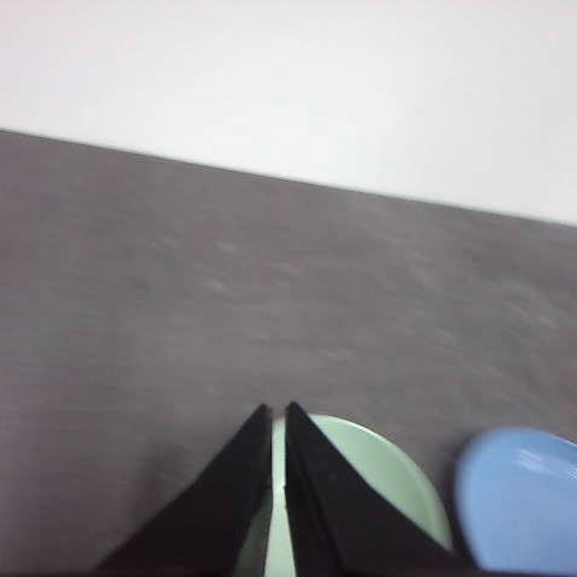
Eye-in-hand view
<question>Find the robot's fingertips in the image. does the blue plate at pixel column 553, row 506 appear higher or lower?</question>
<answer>In the image, the blue plate at pixel column 553, row 506 appears lower than the robot's fingertips.</answer>
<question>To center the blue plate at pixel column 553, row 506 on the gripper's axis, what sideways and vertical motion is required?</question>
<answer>The in-plane displacement from the gripper axis to the blue plate at pixel column 553, row 506 amounts to 22.4 cm to the right and 25.4 cm down.</answer>
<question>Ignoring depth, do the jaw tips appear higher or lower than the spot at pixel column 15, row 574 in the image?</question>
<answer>The jaw tips are higher in the image.</answer>
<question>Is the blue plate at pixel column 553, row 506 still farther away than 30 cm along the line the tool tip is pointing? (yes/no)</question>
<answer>No</answer>
